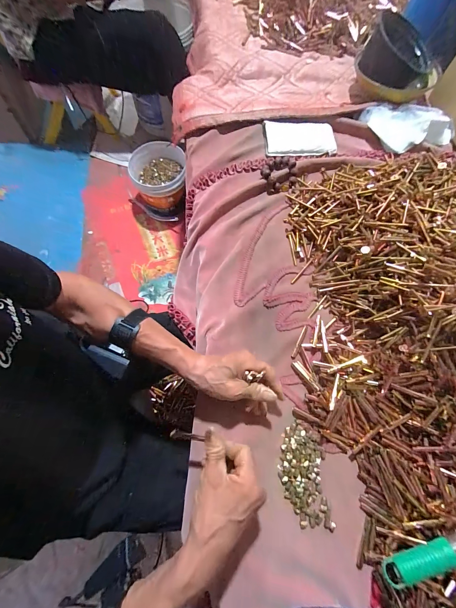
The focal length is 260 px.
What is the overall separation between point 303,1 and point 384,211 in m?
0.64

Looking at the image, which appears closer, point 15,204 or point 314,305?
point 314,305

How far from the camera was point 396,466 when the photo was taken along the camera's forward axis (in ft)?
1.25

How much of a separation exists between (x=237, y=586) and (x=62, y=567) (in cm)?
68.1

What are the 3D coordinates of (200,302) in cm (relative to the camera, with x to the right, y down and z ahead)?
(-5.0, -0.2, 48.5)

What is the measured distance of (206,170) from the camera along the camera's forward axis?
56.9 centimetres

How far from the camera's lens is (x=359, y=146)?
0.63m

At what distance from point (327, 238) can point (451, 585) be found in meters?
0.50

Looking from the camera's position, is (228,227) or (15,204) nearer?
(228,227)

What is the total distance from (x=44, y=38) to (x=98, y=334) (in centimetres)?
100.6

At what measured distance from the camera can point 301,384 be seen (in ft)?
1.43

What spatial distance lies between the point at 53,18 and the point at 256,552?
133.6 centimetres

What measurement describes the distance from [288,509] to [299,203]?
0.53 metres

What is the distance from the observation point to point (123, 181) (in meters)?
1.07

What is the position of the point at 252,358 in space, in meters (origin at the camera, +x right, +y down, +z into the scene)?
(0.035, 0.079, 0.382)

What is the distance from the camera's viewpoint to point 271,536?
0.37 m

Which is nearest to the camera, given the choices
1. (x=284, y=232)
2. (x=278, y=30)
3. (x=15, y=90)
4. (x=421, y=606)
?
(x=421, y=606)

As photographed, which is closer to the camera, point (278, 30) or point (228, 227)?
point (228, 227)

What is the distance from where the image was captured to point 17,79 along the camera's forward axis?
0.91 meters

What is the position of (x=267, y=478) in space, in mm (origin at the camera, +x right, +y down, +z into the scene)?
(58, 257, 391)

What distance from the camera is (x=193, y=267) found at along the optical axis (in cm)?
51.8

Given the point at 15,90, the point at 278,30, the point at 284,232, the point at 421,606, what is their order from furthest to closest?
the point at 15,90 > the point at 278,30 > the point at 284,232 > the point at 421,606

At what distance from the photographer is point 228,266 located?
498 millimetres
